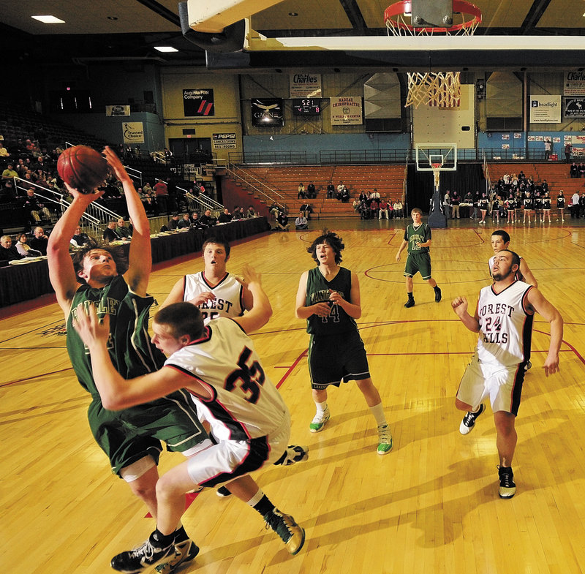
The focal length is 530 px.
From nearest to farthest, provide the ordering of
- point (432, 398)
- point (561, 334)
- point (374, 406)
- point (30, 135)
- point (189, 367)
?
1. point (189, 367)
2. point (561, 334)
3. point (374, 406)
4. point (432, 398)
5. point (30, 135)

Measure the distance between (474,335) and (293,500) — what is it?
444 cm

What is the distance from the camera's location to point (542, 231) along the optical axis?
64.7 ft

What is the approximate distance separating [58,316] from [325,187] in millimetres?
22692

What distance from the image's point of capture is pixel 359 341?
13.4 ft

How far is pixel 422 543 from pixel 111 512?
194 cm

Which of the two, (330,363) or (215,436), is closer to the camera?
(215,436)

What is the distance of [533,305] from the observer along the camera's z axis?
3.34 metres

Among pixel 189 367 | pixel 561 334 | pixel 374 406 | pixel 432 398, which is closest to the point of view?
pixel 189 367

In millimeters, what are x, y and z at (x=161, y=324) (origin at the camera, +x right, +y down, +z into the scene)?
(-583, 166, 2340)

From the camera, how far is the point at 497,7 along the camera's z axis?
21.5 metres

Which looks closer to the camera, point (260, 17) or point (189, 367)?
point (189, 367)

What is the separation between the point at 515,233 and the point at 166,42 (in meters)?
19.8

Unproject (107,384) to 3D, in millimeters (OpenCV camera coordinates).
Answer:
(-786, 414, 2240)

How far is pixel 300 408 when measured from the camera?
4883 mm

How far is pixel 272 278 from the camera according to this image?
468 inches

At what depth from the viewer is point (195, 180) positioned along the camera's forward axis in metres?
28.9

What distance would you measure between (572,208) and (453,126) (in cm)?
927

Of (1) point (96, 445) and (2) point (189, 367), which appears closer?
(2) point (189, 367)

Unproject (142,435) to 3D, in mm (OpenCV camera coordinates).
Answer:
(-807, 801, 2842)

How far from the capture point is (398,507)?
10.7 ft

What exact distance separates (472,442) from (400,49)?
10.4 ft

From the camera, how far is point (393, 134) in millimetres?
32375
